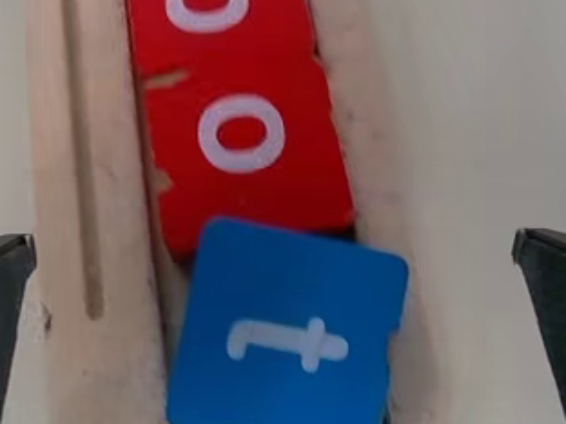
Q1. need distance the spot at (314, 260) to the spot at (412, 98)
(in centimetres)
A1. approx. 4.7 cm

Q2. What distance is the spot at (258, 176) from the camera at in centimetres?
A2. approx. 11.1 cm

Q3. What's the straight distance from the spot at (100, 24) over to the spot at (448, 419) in centimetres?
A3. approx. 9.0 cm

Q4. How far off is the spot at (412, 98) from whoever took this picture in centimetres?
A4. approx. 13.5 cm

Q5. distance from camera to the spot at (144, 22) in centimetres?
A5. approx. 11.9 cm

